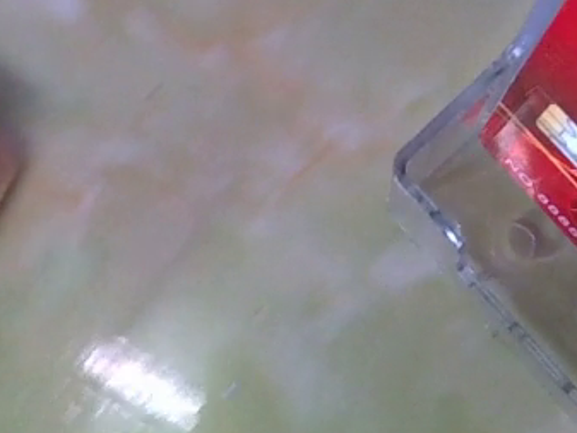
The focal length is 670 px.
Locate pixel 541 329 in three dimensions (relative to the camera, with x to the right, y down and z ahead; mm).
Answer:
(41, 18, 104)

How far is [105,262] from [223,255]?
22 mm

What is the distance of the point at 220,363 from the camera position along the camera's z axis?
0.387ft

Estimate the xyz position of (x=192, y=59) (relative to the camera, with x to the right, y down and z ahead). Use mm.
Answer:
(-17, -28, 120)

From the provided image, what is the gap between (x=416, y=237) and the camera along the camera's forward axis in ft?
0.359

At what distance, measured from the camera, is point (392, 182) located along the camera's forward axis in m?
0.110

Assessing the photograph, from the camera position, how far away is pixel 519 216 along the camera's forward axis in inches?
4.13

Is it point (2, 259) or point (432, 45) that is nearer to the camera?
point (432, 45)

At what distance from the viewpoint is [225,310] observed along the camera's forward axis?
0.118 metres

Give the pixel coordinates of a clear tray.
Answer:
[488, 158]

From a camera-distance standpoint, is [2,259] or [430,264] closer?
[430,264]

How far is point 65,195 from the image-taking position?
0.414ft

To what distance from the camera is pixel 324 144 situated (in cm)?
11.4

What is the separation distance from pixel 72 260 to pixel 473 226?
0.236ft

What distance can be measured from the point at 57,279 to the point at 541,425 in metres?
0.088

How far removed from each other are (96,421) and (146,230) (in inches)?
1.41

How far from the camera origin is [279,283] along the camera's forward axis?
115 mm
